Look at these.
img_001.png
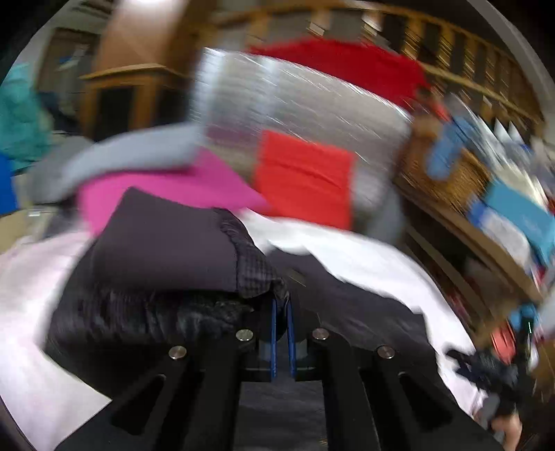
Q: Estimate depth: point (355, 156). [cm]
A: 87.7
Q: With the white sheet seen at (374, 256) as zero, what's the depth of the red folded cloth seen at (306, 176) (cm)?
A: 15.2
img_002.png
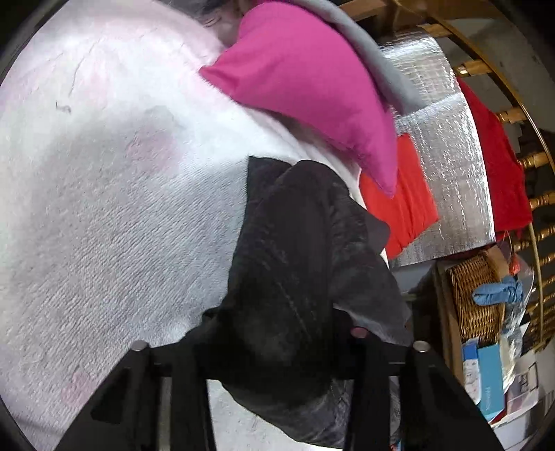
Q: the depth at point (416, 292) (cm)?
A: 99.2
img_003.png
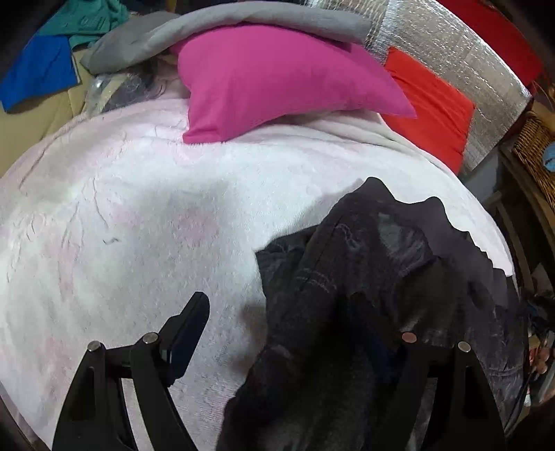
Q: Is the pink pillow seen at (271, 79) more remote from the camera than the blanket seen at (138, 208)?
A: yes
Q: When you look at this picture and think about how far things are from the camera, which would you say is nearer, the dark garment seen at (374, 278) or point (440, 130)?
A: dark garment seen at (374, 278)
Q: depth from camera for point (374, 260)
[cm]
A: 13.7
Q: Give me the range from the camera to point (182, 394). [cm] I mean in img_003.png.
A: 10.1
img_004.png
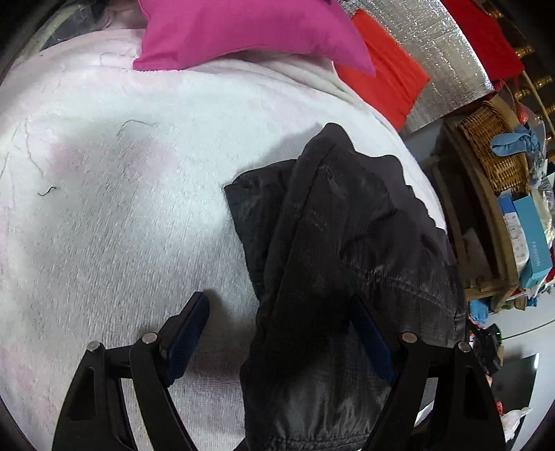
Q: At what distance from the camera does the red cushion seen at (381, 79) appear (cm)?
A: 49.5
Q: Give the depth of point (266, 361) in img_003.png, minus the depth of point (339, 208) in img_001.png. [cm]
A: -69.7
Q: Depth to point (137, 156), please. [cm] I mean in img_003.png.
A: 19.9
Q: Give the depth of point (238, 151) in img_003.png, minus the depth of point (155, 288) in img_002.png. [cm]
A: 13.8
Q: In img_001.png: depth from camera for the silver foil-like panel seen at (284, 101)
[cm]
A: 76.1
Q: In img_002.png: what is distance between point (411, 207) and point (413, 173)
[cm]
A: 13.7
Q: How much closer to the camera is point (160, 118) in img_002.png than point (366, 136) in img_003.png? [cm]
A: 23.1
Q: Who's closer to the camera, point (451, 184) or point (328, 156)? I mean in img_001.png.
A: point (451, 184)
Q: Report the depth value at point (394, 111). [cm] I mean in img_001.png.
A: 73.3
